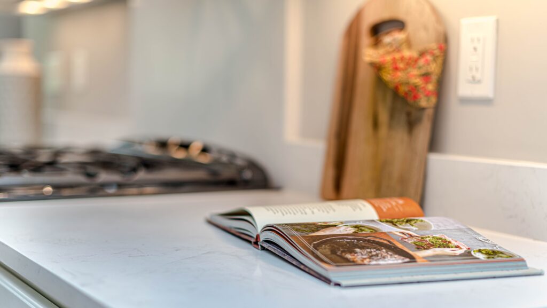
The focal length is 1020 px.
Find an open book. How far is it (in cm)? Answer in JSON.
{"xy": [371, 241], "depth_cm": 108.7}
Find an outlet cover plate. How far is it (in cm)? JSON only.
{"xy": [477, 57], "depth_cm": 136.8}
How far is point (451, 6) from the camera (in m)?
1.431
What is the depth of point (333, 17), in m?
1.685
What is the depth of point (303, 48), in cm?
178.0
